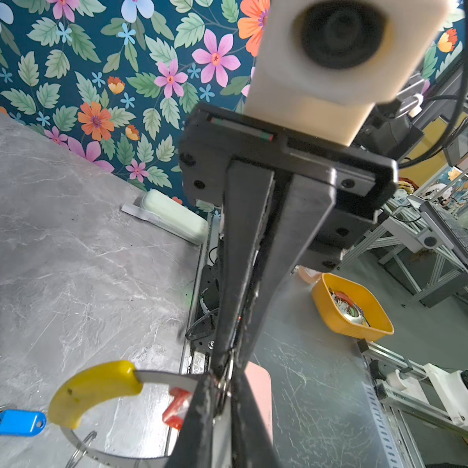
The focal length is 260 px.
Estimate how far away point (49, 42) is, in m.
0.568
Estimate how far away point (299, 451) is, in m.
0.441
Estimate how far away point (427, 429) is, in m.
0.713
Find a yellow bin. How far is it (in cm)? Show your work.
Location: (381, 327)
Edge pixels: (312, 294), (392, 325)
Size in the image = sqrt((392 - 312)^2 + (325 - 294)^2) = 86 px
Real size: about 26.1 cm
Depth = focal length * real size / size in the image = 260 * 26.1 / 86 = 78.9 cm
